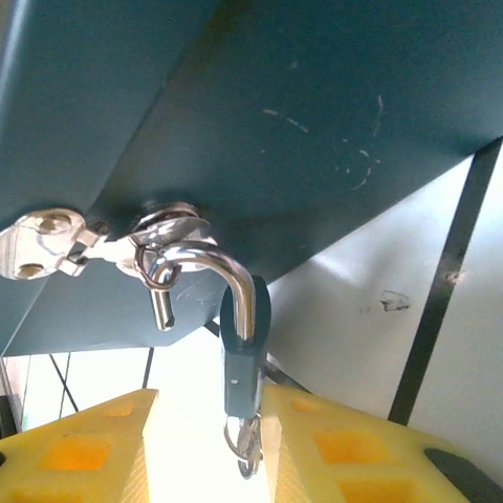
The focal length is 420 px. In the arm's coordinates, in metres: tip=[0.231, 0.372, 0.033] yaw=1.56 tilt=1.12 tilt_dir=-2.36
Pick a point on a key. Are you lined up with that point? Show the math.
Key: at (243, 445)
Going straight down, the gripper lands at: (224, 407)
Offset right in the picture ≈ -0.015 m, after correcting for the viewing angle (in raw pixels, the point is right of the landing spot)
Offset up in the picture ≈ -0.013 m
Picture right, in the arm's axes = (cos(yaw), sin(yaw)) = (cos(1.56), sin(1.56)) = (0.011, 1.000)
Picture up, in the arm's axes = (-sin(yaw), cos(yaw)) = (-1.000, 0.011)
Move = offset right × picture right + offset up × picture up = -0.015 × (0.011, 1.000) + (-0.013) × (-1.000, 0.011) = (0.013, -0.015) m
Target = tip + move = (0.231, 0.372) + (0.013, -0.015) = (0.244, 0.357) m
Length of the move = √(0.013² + (-0.015)²) = 0.01985 m
Lined up (within 0.02 m)? 0.01985 < 0.02, so yes
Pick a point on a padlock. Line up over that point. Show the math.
Padlock: at (238, 362)
Going straight down, the gripper lands at: (224, 407)
Offset right in the picture ≈ 0.016 m
Offset up in the picture ≈ 0.010 m
Picture right, in the arm's axes = (cos(yaw), sin(yaw)) = (cos(1.56), sin(1.56)) = (0.011, 1.000)
Picture up, in the arm's axes = (-sin(yaw), cos(yaw)) = (-1.000, 0.011)
Move = offset right × picture right + offset up × picture up = 0.016 × (0.011, 1.000) + 0.010 × (-1.000, 0.011) = (-0.010, 0.016) m
Target = tip + move = (0.231, 0.372) + (-0.010, 0.016) = (0.221, 0.388) m
Length of the move = √((-0.010)² + 0.016²) = 0.019 m
Lined up before the move (within 0.02 m)? 0.019 < 0.02, so yes
